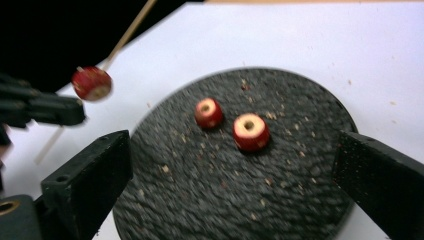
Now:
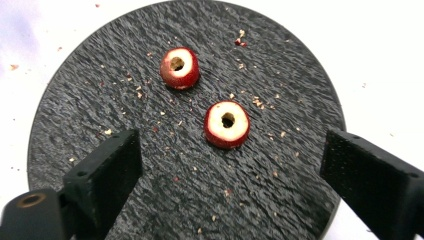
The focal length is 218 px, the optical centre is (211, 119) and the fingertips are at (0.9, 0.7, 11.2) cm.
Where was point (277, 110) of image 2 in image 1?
[287, 117]
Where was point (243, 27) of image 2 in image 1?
[243, 78]
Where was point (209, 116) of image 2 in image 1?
[234, 128]
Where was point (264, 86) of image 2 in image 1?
[271, 105]
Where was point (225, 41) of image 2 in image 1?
[235, 90]
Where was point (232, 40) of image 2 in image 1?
[239, 88]
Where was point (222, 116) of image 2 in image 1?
[243, 123]
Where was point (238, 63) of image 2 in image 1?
[248, 99]
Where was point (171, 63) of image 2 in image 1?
[201, 110]
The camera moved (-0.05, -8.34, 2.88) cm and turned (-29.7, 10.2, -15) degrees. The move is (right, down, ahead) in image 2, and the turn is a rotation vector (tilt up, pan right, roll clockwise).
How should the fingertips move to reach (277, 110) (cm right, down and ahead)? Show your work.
Match in image 1: (287, 117)
Lens distortion: small
Without the rotation = (287, 117) rotated by (29.7, -10.2, 15) degrees = (266, 14)
Parallax in y = 14 - 110 = -96 px
Pixels from centre = 14 - 119 = -105 px
Depth = (focal length * move down - pixels from centre * move ahead) / parallax = (218 * (-8.34) - (-105) * 2.88) / (-96) = (-1818.12 - (-302.4)) / (-96) = -1515.72 / (-96) = 15.8 cm
Right of the camera = (x - centre x) * depth / focal length = (277 - 211) * 15.8 / 218 = 4.8 cm
Down from the camera = (y - centre y) * depth / focal length = (110 - 119) * 15.8 / 218 = -0.7 cm
From the fingertips = (right, down, depth) - fingertips = (4.8, -0.7, 15.8) - (0.9, 0.7, 11.2) = (3.9, -1.4, 4.6) cm
Between the fingers? no
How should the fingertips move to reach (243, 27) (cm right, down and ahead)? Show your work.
Match in image 1: (243, 78)
Lens distortion: small
Without the rotation = (243, 78) rotated by (29.7, -10.2, 15) degrees = (236, -54)
Parallax in y = -54 - 27 = -81 px
Pixels from centre = -54 - 119 = -173 px
Depth = (focal length * move down - pixels from centre * move ahead) / parallax = (218 * (-8.34) - (-173) * 2.88) / (-81) = (-1818.12 - (-498.24)) / (-81) = -1319.88 / (-81) = 16.3 cm
Right of the camera = (x - centre x) * depth / focal length = (243 - 211) * 16.3 / 218 = 2.4 cm
Down from the camera = (y - centre y) * depth / focal length = (27 - 119) * 16.3 / 218 = -6.9 cm
From the fingertips = (right, down, depth) - fingertips = (2.4, -6.9, 16.3) - (0.9, 0.7, 11.2) = (1.5, -7.6, 5.1) cm
Between the fingers? no
